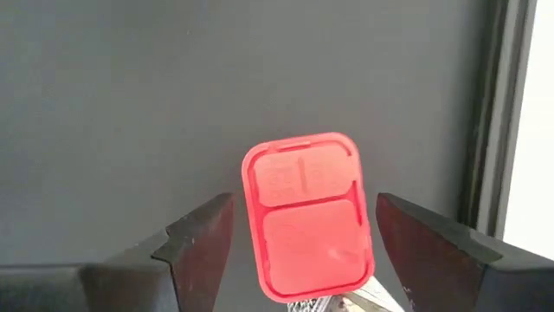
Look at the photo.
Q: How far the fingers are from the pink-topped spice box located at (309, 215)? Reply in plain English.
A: Measured at the fingertips, my distance to the pink-topped spice box located at (309, 215) is 0.5 centimeters.
